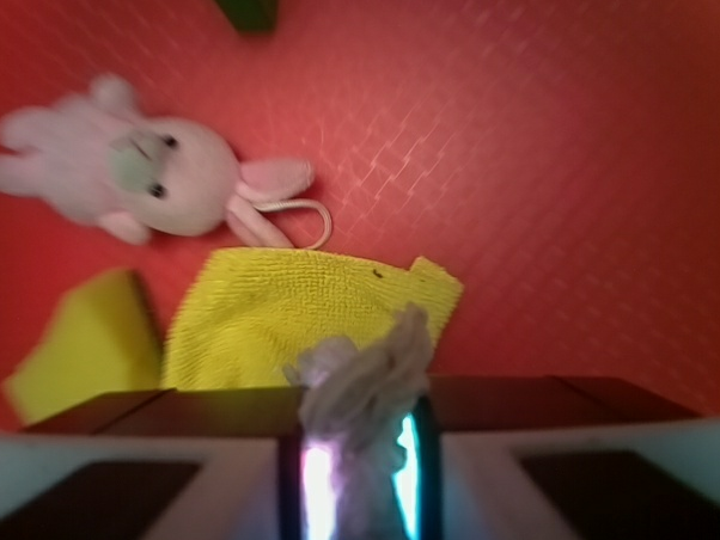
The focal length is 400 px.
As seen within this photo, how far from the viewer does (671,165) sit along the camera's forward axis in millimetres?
135

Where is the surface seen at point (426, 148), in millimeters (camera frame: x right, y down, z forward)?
(23, -43, 139)

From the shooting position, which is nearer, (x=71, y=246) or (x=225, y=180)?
(x=225, y=180)

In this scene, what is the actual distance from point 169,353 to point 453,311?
10.7 cm

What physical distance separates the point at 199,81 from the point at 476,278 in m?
0.125

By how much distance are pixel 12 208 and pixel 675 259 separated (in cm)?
26.4

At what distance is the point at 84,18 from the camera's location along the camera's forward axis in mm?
140

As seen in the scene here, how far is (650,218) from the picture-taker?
138 mm

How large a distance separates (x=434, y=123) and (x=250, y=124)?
0.217ft

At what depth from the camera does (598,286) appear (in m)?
0.142

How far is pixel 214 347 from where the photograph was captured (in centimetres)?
14.2

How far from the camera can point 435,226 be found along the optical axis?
0.142 meters

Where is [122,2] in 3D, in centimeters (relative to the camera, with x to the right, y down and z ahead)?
(-9.1, -10.3, 13.8)

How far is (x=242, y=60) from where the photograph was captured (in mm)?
139

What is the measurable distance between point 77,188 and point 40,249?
2.16 inches

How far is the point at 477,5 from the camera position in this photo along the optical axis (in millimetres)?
132

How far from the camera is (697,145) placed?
134 millimetres

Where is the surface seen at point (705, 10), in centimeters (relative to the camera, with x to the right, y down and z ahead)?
(12.8, -9.6, 12.8)

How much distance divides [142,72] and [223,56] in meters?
0.033
